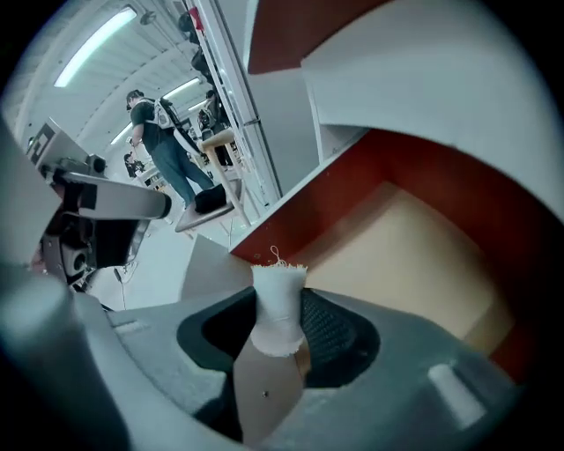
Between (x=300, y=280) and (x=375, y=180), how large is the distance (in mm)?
204

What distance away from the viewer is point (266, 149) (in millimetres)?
486

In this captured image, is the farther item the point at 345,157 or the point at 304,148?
the point at 304,148

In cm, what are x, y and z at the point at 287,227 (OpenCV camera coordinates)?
(1.4, 0.4, 20.2)

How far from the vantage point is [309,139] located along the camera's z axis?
500 millimetres

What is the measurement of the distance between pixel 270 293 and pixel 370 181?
21.7 centimetres

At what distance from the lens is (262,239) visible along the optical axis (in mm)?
204

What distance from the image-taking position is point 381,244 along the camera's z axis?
0.16m

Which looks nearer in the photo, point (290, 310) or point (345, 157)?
point (290, 310)

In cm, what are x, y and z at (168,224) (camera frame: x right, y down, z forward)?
(-166.1, -1.0, 168.9)

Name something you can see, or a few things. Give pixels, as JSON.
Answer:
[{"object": "open desk drawer", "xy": [414, 265]}]

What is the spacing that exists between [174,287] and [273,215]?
1304mm

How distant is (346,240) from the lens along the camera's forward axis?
194 millimetres

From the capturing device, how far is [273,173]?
1.834 feet

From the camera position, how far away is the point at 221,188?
2.283ft

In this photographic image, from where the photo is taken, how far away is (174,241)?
1.36 m

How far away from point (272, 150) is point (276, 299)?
0.53 meters

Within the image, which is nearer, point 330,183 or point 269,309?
point 269,309
